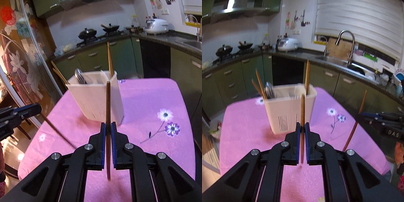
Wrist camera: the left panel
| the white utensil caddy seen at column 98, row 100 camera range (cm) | 27.1 |
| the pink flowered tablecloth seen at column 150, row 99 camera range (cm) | 36.3 |
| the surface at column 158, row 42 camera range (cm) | 80.2 |
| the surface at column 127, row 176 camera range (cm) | 20.0 |
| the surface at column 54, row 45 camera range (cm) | 172.3 |
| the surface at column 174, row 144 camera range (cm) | 21.2 |
